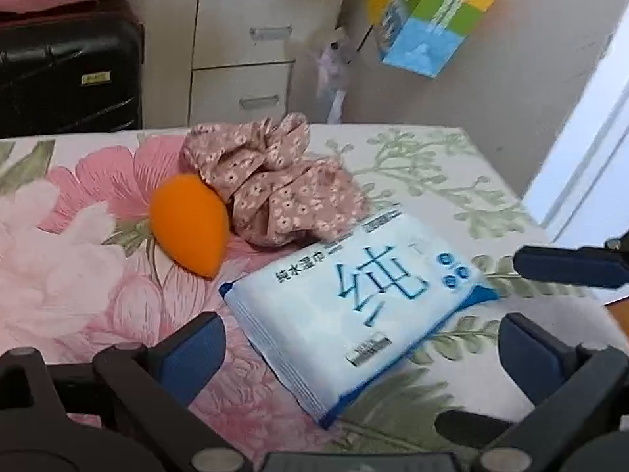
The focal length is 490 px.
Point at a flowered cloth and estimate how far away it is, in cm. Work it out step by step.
Location: (284, 198)
Endpoints: (235, 124), (317, 238)
Size in pixels = √((317 − 235)² + (238 − 124)²) = 140 px
Actual size ≈ 7.2 cm
Depth = focal length × actual size ÷ size in pixels = 490 × 7.2 ÷ 140 = 25.2 cm
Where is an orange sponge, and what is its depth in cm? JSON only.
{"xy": [186, 212], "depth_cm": 22.3}
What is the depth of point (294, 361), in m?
0.204
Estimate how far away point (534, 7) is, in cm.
62.6
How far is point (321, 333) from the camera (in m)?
0.213
